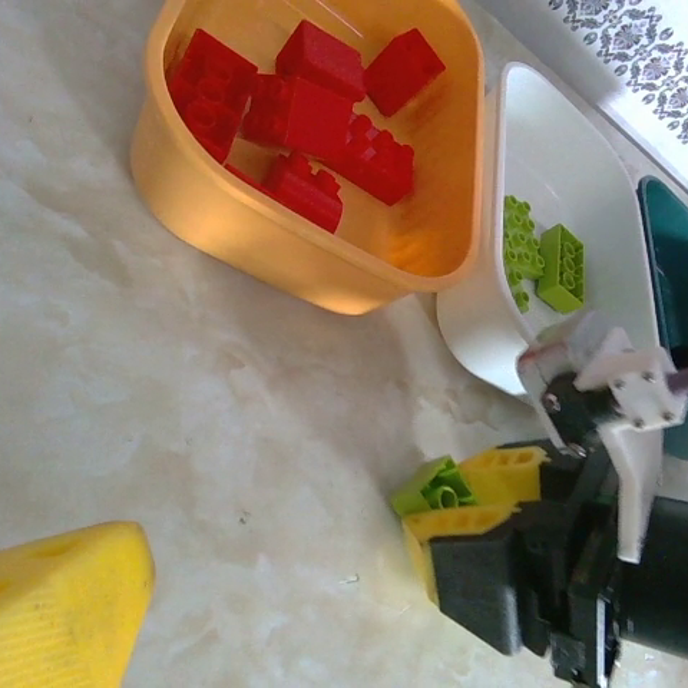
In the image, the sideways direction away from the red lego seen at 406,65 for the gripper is right.
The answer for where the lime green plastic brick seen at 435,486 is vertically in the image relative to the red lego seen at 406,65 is down.
